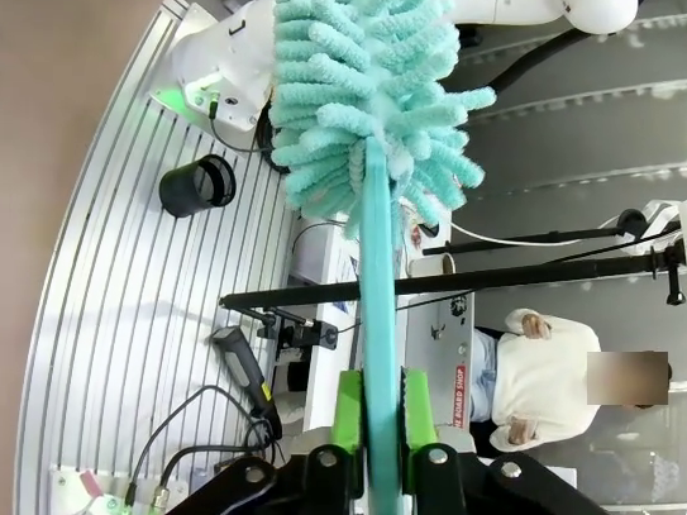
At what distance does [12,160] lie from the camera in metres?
0.381

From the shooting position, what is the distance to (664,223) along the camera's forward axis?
3.276 feet

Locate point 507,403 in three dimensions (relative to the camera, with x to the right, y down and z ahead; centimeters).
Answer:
(64.4, 57.0, 165.9)

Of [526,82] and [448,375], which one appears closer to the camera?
[448,375]

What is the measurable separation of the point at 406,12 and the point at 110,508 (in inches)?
25.96

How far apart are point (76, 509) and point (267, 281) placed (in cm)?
54.9

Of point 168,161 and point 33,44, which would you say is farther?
point 168,161

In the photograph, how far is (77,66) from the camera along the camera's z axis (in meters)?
0.446

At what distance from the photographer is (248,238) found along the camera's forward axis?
867 mm

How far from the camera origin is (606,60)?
238.7 cm

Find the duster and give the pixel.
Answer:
(357, 74)

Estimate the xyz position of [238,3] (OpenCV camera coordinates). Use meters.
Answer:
(-0.511, -1.222, 1.937)

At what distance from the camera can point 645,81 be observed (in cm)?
222.3

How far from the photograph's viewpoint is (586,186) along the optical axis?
7.725 feet

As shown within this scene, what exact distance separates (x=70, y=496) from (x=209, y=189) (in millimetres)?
510

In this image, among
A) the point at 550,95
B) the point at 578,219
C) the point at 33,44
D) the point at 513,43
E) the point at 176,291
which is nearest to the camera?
the point at 33,44

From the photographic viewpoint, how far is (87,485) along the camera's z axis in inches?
20.06

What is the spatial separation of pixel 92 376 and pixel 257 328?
1.133 feet
